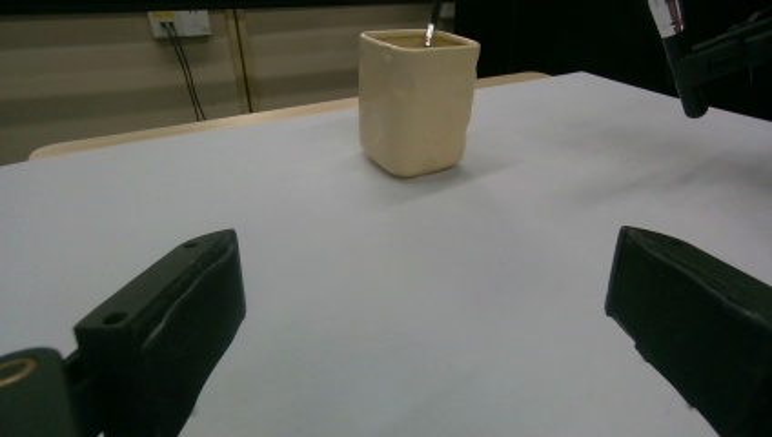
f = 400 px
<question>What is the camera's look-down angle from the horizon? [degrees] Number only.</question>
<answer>34</answer>
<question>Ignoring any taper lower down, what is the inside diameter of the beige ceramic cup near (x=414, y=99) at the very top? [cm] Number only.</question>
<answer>8</answer>
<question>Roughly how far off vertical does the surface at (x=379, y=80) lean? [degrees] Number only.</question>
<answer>0</answer>
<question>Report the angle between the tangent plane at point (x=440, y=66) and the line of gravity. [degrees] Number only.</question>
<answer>1</answer>
